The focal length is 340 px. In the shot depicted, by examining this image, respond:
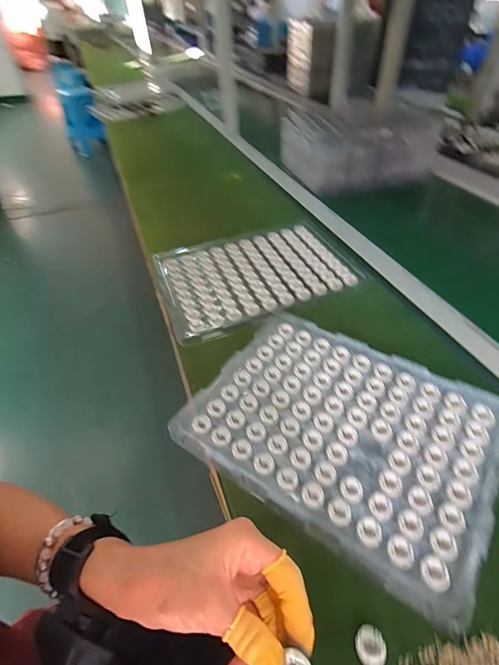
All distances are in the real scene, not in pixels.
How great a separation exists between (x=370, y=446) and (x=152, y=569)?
262 mm

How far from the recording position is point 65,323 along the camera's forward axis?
5.191ft

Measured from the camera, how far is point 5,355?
1.566m

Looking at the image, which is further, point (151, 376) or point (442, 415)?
point (151, 376)

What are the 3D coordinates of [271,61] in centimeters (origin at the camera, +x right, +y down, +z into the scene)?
(12.9, -149.8, 198.0)

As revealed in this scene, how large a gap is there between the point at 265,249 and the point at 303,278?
0.114 metres

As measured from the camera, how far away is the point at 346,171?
2.851 feet

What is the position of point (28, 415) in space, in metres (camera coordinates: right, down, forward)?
(-0.938, 0.362, 1.483)

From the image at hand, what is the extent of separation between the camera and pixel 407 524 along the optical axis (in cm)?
31.5

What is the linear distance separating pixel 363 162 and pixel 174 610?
95.2 centimetres

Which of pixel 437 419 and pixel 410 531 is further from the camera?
pixel 437 419

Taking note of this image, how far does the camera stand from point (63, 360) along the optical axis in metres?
1.514

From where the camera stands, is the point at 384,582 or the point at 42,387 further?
the point at 42,387

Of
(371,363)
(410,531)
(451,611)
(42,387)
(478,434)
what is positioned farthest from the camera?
(42,387)

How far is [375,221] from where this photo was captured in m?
1.017

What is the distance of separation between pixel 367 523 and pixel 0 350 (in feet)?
5.826

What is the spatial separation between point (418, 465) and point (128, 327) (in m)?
1.332

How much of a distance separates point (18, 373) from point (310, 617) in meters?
1.673

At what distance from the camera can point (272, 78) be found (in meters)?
2.109

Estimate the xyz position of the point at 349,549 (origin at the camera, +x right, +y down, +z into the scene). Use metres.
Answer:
(0.096, 0.208, 0.307)

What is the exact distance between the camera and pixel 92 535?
0.255 meters

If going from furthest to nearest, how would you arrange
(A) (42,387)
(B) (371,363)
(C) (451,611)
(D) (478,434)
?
(A) (42,387) → (B) (371,363) → (D) (478,434) → (C) (451,611)

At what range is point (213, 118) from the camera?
1.716 m
